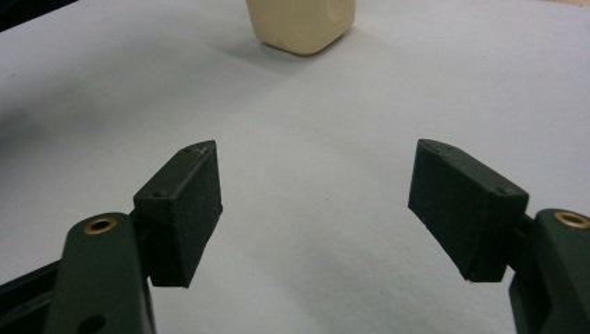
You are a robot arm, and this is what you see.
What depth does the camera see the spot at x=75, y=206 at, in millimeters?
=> Roughly 200 millimeters.
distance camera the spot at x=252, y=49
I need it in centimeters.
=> Roughly 30.5 centimeters.
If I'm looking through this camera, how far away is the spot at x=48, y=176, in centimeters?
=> Roughly 22.4 centimeters.
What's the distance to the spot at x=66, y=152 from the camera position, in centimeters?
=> Roughly 23.8 centimeters.
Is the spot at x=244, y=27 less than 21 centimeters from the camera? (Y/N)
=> N.
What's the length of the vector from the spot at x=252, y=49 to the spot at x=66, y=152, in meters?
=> Roughly 0.188 meters.
